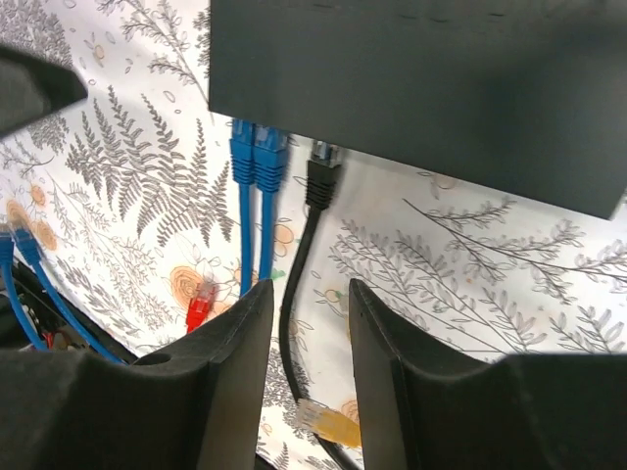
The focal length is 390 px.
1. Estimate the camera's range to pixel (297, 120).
15.2 cm
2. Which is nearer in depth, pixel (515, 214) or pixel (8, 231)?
Pixel (515, 214)
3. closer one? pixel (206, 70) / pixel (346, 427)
Pixel (206, 70)
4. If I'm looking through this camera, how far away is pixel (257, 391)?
11.0 cm
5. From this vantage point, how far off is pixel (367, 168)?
17.2 cm
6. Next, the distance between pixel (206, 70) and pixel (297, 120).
7.5 cm
